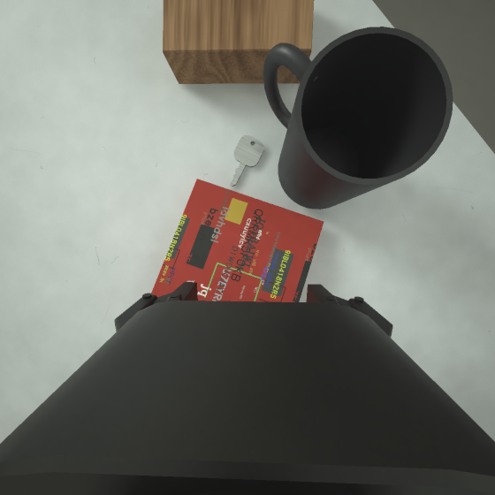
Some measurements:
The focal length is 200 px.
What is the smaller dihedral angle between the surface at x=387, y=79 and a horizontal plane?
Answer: 90°
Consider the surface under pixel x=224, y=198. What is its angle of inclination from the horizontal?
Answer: 10°
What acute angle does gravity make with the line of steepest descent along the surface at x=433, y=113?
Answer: 0°
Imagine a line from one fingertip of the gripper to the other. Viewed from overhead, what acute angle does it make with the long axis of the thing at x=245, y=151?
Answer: 62°
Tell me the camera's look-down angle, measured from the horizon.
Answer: 86°
